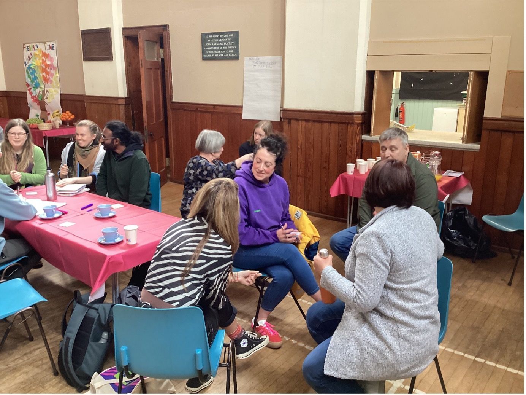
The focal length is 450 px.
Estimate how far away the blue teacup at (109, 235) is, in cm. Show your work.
Edges: (102, 234), (118, 234)
Real size ≈ 8.1 cm
Apparent size = 118 - 102 = 16 px
Depth = focal length * real size / apparent size = 450 * 8.1 / 16 = 227.8 cm
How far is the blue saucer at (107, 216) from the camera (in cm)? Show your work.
Edges: (94, 215), (116, 213)
Real size ≈ 13.2 cm
Apparent size = sqrt((116 - 94)^2 + (215 - 213)^2) = 22 px
Depth = focal length * real size / apparent size = 450 * 13.2 / 22 = 270.0 cm
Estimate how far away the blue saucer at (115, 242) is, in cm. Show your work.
Edges: (97, 241), (123, 238)
Real size ≈ 13.4 cm
Apparent size = sqrt((123 - 97)^2 + (241 - 238)^2) = 26 px
Depth = focal length * real size / apparent size = 450 * 13.4 / 26 = 231.9 cm
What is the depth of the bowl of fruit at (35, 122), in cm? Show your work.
Edges: (27, 123), (43, 119)
Real size ≈ 24.8 cm
Apparent size = sqrt((43 - 27)^2 + (123 - 119)^2) = 16 px
Depth = focal length * real size / apparent size = 450 * 24.8 / 16 = 697.5 cm
